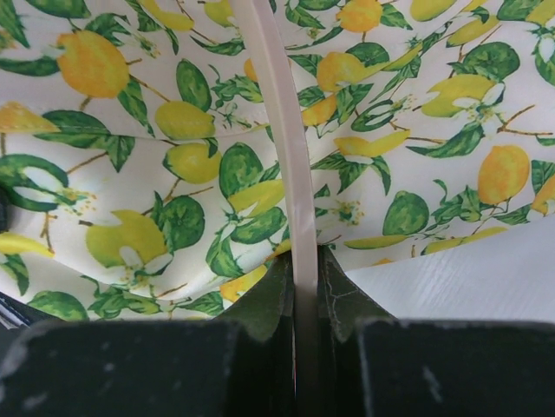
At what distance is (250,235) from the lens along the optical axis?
0.137 m

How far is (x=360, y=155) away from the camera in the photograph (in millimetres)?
144

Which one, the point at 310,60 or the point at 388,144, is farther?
the point at 310,60

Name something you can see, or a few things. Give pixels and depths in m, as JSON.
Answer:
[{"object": "skirt", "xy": [466, 104], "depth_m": 0.143}]

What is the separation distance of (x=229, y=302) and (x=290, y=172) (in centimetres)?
6.3

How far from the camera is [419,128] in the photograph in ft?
0.474

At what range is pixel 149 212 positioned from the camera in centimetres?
12.8

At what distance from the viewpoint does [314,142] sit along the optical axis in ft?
0.505

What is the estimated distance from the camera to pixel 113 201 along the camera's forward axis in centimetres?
12.3

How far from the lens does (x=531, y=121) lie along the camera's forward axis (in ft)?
0.461

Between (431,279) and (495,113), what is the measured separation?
0.136m

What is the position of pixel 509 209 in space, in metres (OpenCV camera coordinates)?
(0.097, 0.001, 0.147)

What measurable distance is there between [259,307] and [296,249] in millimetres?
26

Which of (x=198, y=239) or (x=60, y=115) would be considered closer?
(x=60, y=115)

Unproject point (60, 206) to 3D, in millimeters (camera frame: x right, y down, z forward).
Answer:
(-65, -1, 118)

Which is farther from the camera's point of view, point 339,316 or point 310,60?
point 310,60

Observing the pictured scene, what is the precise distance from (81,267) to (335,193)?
88 millimetres

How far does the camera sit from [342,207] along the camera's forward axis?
139 mm
